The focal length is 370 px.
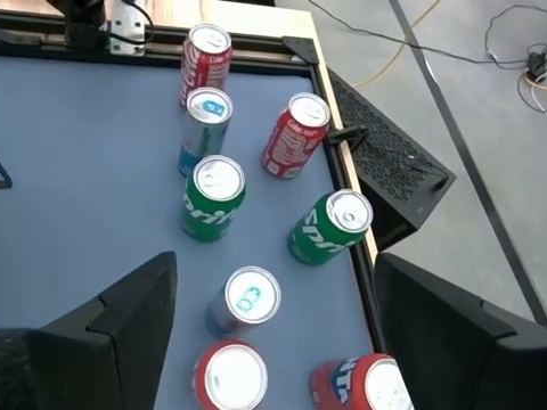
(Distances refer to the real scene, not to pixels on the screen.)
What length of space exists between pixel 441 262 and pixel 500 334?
172.4 centimetres

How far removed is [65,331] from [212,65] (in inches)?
18.57

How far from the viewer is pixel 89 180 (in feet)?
1.530

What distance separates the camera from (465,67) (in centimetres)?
243.3

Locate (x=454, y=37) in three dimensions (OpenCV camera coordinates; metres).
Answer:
(1.204, -1.127, 2.574)

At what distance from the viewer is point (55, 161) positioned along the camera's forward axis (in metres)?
0.463

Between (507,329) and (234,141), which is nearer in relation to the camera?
(507,329)

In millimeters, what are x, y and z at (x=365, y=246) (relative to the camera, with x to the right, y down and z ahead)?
(126, 58, 527)

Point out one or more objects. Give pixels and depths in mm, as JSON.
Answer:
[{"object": "red can", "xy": [235, 376], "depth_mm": 299}, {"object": "small blue can", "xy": [248, 298], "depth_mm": 324}]

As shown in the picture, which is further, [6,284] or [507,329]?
[6,284]

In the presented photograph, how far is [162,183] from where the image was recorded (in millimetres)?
496

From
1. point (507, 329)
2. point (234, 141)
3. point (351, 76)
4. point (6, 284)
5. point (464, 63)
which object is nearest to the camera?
point (507, 329)

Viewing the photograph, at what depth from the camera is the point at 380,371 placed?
33.9 cm

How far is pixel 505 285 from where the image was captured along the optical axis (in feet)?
5.510

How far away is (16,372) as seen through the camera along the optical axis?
37 millimetres

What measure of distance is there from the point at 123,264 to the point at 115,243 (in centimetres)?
3.0

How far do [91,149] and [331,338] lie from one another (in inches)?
15.76

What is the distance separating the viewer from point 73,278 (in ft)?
1.342
